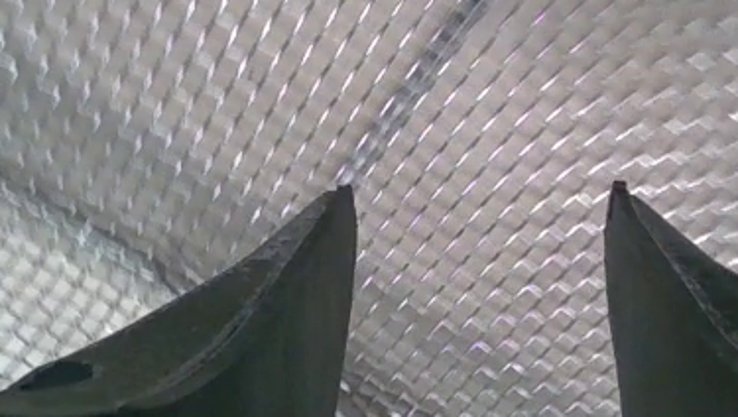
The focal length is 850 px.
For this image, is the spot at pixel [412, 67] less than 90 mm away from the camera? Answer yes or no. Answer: no
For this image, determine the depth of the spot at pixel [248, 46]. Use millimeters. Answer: ~187 mm
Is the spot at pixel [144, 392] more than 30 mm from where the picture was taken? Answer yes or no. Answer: yes
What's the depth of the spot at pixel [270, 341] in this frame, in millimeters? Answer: ~93 mm
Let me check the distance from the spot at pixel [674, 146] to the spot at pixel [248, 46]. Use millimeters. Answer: ~96 mm
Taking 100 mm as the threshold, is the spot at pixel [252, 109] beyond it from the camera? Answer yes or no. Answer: yes
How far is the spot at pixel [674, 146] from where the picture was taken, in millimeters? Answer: ~183 mm
